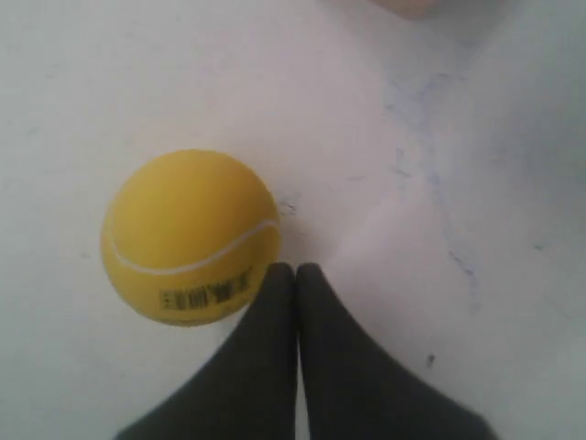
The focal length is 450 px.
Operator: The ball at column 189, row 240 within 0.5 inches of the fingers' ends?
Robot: No
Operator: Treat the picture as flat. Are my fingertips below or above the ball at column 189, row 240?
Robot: Below
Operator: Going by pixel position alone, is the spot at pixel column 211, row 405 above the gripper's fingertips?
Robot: No
